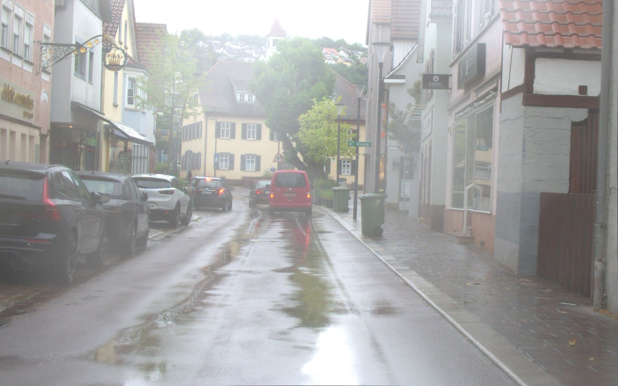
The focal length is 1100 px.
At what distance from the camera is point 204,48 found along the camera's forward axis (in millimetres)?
40053

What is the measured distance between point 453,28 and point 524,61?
611 inches

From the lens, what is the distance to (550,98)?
1721 centimetres

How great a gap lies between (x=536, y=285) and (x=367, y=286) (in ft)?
8.23

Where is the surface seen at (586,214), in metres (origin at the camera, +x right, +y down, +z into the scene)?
(3.78, 0.34, 14.94)

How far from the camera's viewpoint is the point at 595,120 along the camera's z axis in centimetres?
1719

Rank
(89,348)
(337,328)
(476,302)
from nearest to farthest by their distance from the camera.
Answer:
(89,348) → (337,328) → (476,302)

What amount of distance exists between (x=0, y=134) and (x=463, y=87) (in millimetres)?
12648

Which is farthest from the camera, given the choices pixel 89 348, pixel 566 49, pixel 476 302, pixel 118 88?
pixel 118 88

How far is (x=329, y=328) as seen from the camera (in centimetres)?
1116

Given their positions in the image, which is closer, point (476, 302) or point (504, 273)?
point (476, 302)

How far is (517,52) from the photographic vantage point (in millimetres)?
18983

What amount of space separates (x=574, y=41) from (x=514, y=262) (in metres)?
3.77

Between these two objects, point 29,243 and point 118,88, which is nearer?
point 29,243

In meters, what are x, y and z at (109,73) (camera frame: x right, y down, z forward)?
(-7.98, -4.64, 44.58)

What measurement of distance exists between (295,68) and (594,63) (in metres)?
53.5

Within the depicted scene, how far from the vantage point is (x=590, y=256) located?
14671mm

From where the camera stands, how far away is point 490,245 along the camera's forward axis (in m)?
22.7

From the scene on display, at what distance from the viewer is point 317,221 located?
4330 centimetres

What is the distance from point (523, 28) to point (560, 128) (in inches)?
67.8

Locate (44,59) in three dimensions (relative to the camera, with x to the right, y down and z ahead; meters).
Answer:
(-8.40, -4.12, 35.30)

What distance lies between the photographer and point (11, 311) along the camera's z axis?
12425mm

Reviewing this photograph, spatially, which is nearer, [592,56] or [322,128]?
[592,56]
